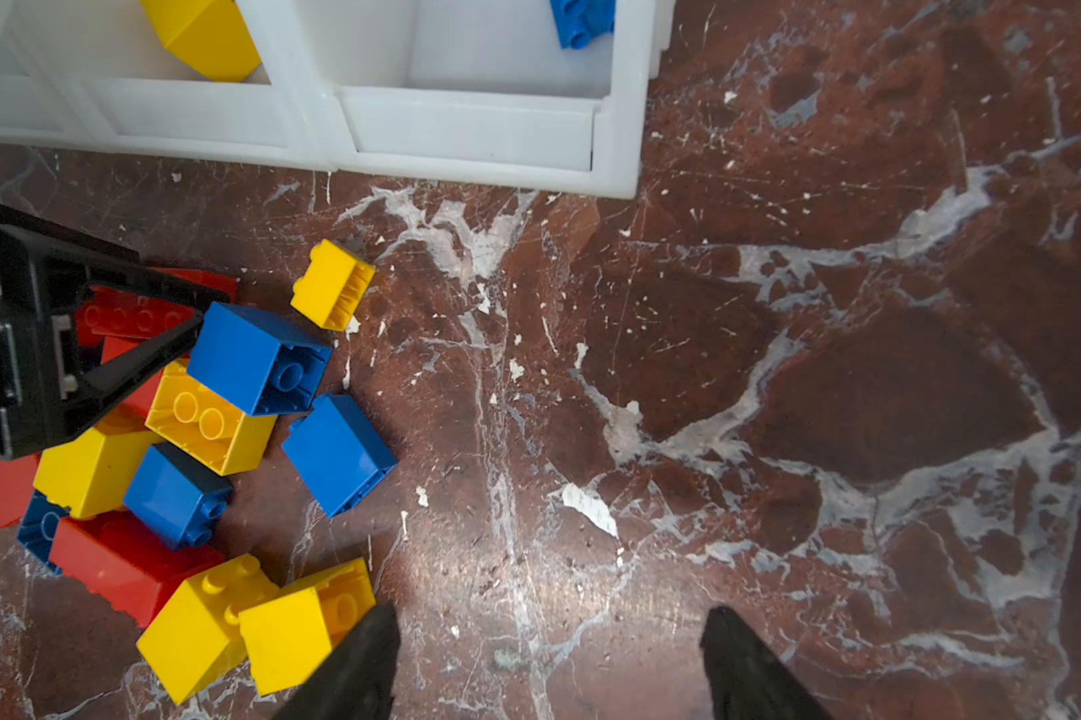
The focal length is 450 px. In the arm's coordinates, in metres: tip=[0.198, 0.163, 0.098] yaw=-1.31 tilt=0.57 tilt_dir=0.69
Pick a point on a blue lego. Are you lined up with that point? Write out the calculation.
Blue lego: pixel (259, 360)
Spot straight below the gripper: (597, 509)
Offset right in the picture ≈ -0.133 m
Offset up in the picture ≈ 0.056 m
Picture right, in the arm's axes = (cos(yaw), sin(yaw)) = (cos(-1.31), sin(-1.31)) = (0.258, -0.966)
Picture up, in the arm's axes = (-sin(yaw), cos(yaw)) = (0.966, 0.258)
Move = offset right × picture right + offset up × picture up = -0.133 × (0.258, -0.966) + 0.056 × (0.966, 0.258) = (0.020, 0.143) m
Goal = tip + move = (0.198, 0.163) + (0.020, 0.143) = (0.218, 0.306) m
Distance to move = √(0.020² + 0.143²) = 0.144 m
Lined up (within 0.02 m)? 0.144 ≥ 0.02, so no
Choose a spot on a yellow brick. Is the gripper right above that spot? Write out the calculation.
Yellow brick: pixel (188, 644)
Spot straight below the gripper: (597, 509)
Offset right in the picture ≈ -0.168 m
Offset up in the picture ≈ -0.055 m
Picture right, in the arm's axes = (cos(yaw), sin(yaw)) = (cos(-1.31), sin(-1.31)) = (0.258, -0.966)
Picture up, in the arm's axes = (-sin(yaw), cos(yaw)) = (0.966, 0.258)
Move = offset right × picture right + offset up × picture up = -0.168 × (0.258, -0.966) + (-0.055) × (0.966, 0.258) = (-0.096, 0.148) m
Goal = tip + move = (0.198, 0.163) + (-0.096, 0.148) = (0.102, 0.311) m
Distance to move = √((-0.096)² + 0.148²) = 0.176 m
Lined up (within 0.02 m)? 0.176 ≥ 0.02, so no
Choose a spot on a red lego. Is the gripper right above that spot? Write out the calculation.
Red lego: pixel (108, 550)
Spot straight below the gripper: (597, 509)
Offset right in the picture ≈ -0.216 m
Offset up in the picture ≈ -0.022 m
Picture right, in the arm's axes = (cos(yaw), sin(yaw)) = (cos(-1.31), sin(-1.31)) = (0.258, -0.966)
Picture up, in the arm's axes = (-sin(yaw), cos(yaw)) = (0.966, 0.258)
Move = offset right × picture right + offset up × picture up = -0.216 × (0.258, -0.966) + (-0.022) × (0.966, 0.258) = (-0.077, 0.203) m
Goal = tip + move = (0.198, 0.163) + (-0.077, 0.203) = (0.121, 0.366) m
Distance to move = √((-0.077)² + 0.203²) = 0.217 m
Lined up (within 0.02 m)? 0.217 ≥ 0.02, so no
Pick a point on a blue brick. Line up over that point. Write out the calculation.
Blue brick: pixel (179, 494)
Spot straight below the gripper: (597, 509)
Offset right in the picture ≈ -0.195 m
Offset up in the picture ≈ -0.001 m
Picture right, in the arm's axes = (cos(yaw), sin(yaw)) = (cos(-1.31), sin(-1.31)) = (0.258, -0.966)
Picture up, in the arm's axes = (-sin(yaw), cos(yaw)) = (0.966, 0.258)
Move = offset right × picture right + offset up × picture up = -0.195 × (0.258, -0.966) + (-0.001) × (0.966, 0.258) = (-0.051, 0.188) m
Goal = tip + move = (0.198, 0.163) + (-0.051, 0.188) = (0.147, 0.351) m
Distance to move = √((-0.051)² + 0.188²) = 0.195 m
Already lined up (within 0.02 m)? 0.195 ≥ 0.02, so no
